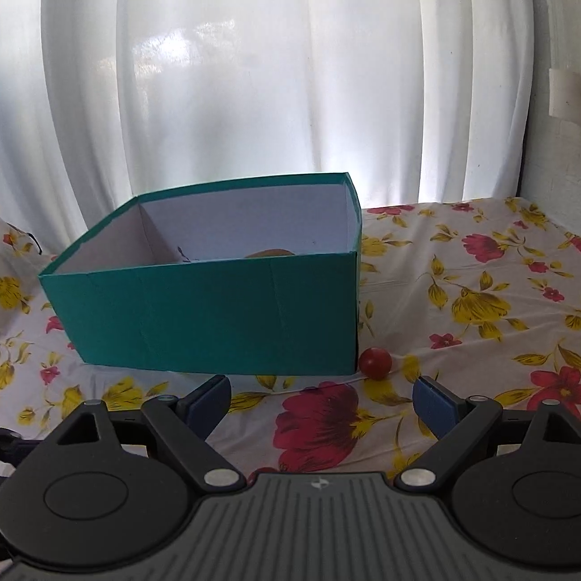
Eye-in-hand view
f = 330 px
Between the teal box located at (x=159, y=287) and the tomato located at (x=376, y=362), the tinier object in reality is the tomato.
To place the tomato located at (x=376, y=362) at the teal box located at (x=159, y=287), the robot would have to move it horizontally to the left in the image.
